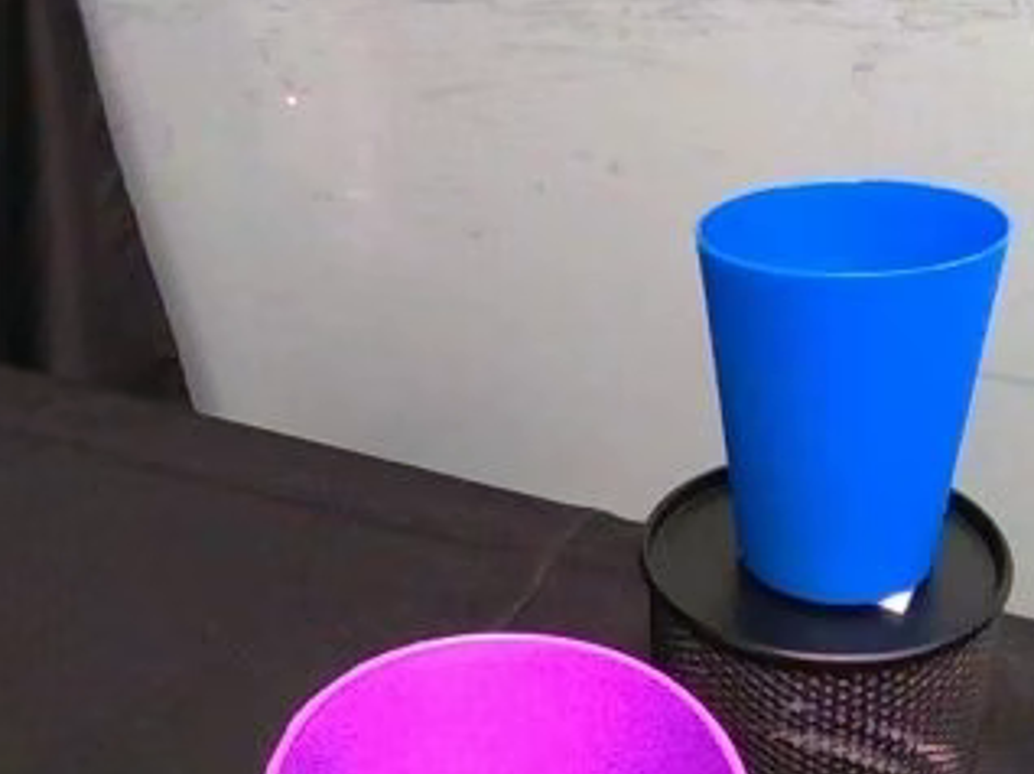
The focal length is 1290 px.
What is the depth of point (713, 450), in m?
0.796
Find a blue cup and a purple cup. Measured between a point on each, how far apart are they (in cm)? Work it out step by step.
Blue cup: pixel (847, 287), depth ≈ 24.4 cm
Purple cup: pixel (443, 765), depth ≈ 16.2 cm
Difference in the image plane ≈ 10.5 cm
Depth difference = 24.4 - 16.2 = 8.2 cm
Straight-line distance = √(difference in the image plane² + depth difference²) = √(10.5² + 8.2²) = 13.3 cm
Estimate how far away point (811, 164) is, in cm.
67.7
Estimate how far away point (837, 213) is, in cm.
29.8
